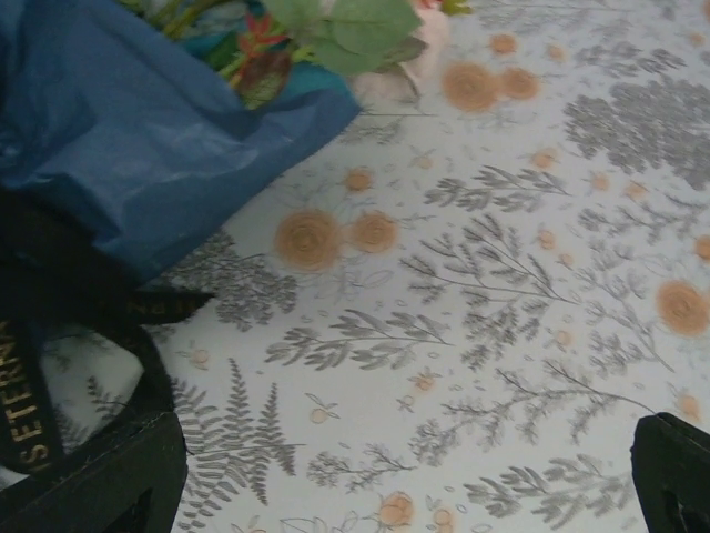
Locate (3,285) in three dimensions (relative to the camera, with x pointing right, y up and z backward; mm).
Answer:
(-150, -8, -220)

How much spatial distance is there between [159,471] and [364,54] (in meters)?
0.249

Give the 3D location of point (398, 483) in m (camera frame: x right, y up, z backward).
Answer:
(0.024, -0.119, -0.262)

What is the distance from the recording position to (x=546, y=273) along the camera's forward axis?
1.016 feet

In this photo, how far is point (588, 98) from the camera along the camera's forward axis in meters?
0.362

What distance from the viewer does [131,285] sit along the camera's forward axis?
0.250 m

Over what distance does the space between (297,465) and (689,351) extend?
0.262 meters

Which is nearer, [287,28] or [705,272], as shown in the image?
[287,28]

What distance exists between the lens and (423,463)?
26.6 centimetres

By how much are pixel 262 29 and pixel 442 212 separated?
0.153 m

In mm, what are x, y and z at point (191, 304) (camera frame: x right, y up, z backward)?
(-89, -21, -274)

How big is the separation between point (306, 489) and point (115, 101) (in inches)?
8.35

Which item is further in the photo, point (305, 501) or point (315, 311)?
point (315, 311)

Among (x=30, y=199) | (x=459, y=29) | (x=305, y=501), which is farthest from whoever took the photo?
(x=459, y=29)

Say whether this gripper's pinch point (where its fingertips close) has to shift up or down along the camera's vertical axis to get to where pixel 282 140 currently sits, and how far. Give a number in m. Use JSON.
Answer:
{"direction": "up", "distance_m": 0.098}

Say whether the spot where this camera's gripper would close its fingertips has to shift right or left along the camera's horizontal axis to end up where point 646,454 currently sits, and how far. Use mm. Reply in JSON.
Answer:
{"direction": "right", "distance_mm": 43}

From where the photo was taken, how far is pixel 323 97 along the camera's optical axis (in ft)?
0.854

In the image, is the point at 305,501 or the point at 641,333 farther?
the point at 641,333

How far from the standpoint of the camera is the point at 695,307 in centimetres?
31.1

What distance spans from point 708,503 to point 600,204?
11.91 inches

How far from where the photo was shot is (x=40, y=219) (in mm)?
228

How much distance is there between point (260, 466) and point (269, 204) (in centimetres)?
15.3

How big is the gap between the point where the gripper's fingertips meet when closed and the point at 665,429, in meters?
0.046

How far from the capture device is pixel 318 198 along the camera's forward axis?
0.313 meters

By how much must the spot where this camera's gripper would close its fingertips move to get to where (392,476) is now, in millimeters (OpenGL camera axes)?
(10, -81, -168)

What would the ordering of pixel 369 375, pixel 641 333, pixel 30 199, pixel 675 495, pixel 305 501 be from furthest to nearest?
pixel 641 333 → pixel 369 375 → pixel 305 501 → pixel 30 199 → pixel 675 495

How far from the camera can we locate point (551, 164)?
338mm
